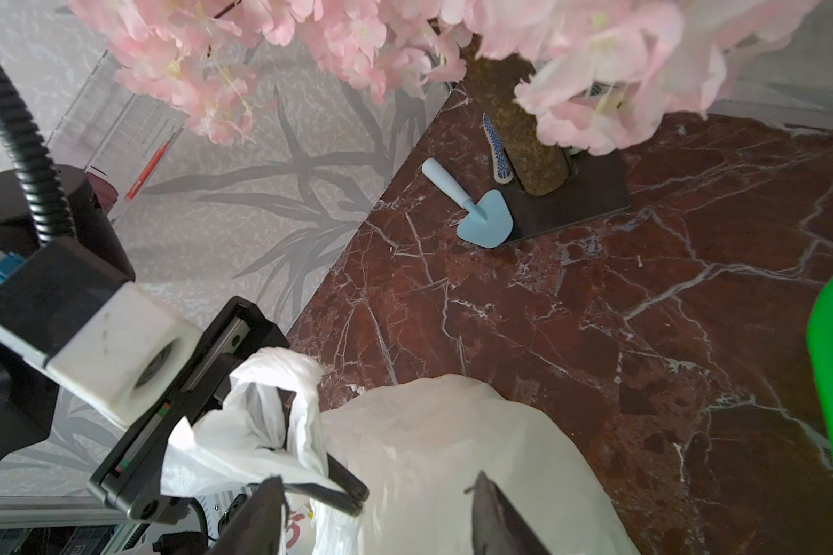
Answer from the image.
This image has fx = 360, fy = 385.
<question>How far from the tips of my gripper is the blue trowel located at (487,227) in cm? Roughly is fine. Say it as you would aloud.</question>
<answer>forty-three centimetres</answer>
